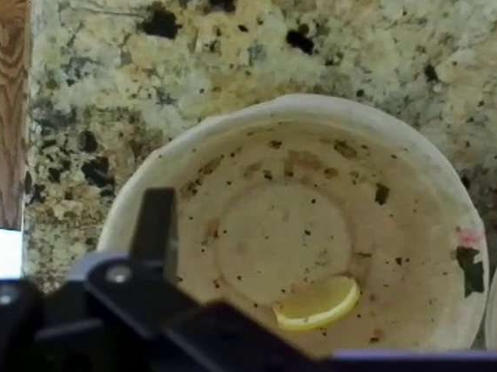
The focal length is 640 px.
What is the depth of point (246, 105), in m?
0.370
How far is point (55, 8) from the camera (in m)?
0.354
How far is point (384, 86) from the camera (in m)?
0.367
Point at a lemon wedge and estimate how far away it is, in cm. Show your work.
Position in the image: (317, 305)
Edges: (275, 318), (359, 291)
Apparent size = sqrt((359 - 275)^2 + (318 - 291)^2) = 88 px
True size: about 5.3 cm
Distance = focal length * true size / apparent size = 640 * 5.3 / 88 = 38.5 cm
